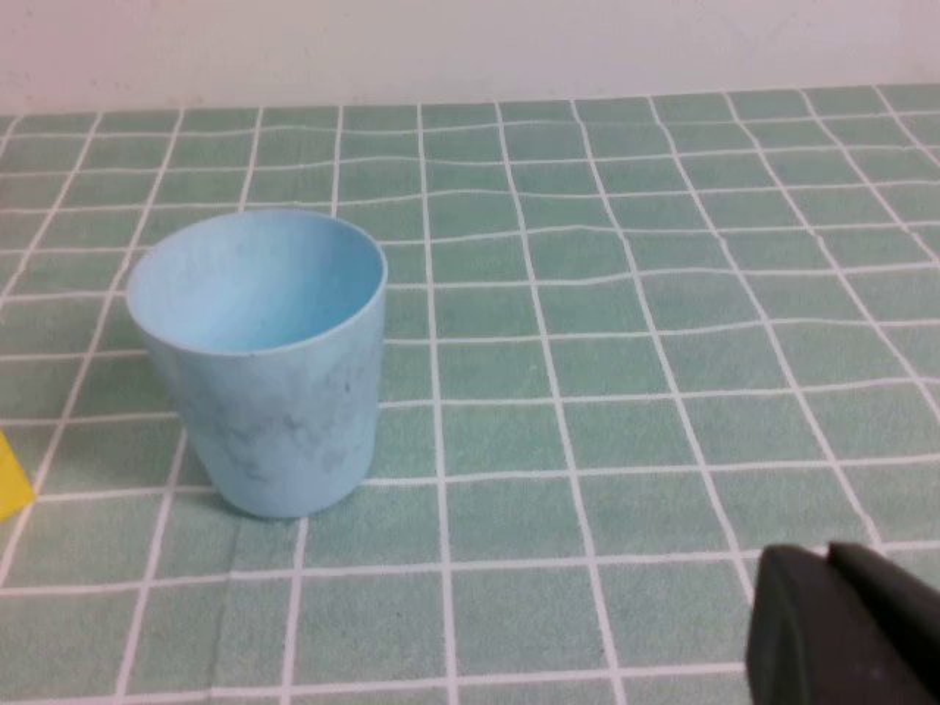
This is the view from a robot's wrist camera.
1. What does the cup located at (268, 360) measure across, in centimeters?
7.2
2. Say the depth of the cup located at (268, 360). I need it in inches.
10.1
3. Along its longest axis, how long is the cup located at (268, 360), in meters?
0.107
